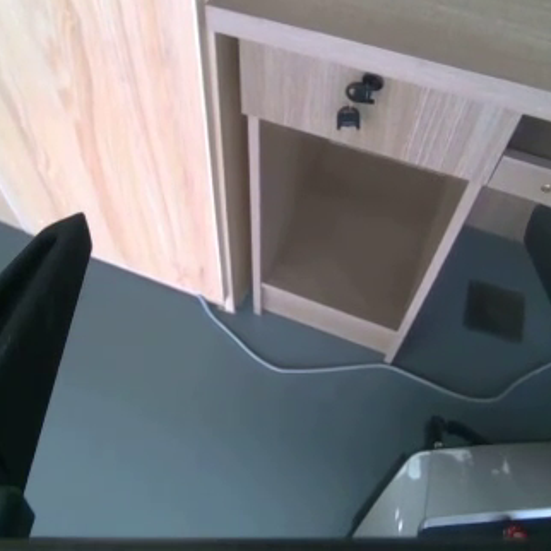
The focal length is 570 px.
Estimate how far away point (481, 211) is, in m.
1.198
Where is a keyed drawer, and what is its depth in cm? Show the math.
Pixel: (430, 129)
Edge pixels: (241, 76), (502, 148)
Size in the image = √((502 − 241)² + (148 − 76)²) = 271 px
Actual size ≈ 28.3 cm
Distance = focal length × actual size ÷ size in the image = 570 × 28.3 ÷ 271 = 59.5 cm
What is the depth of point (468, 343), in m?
1.097
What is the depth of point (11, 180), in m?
0.963
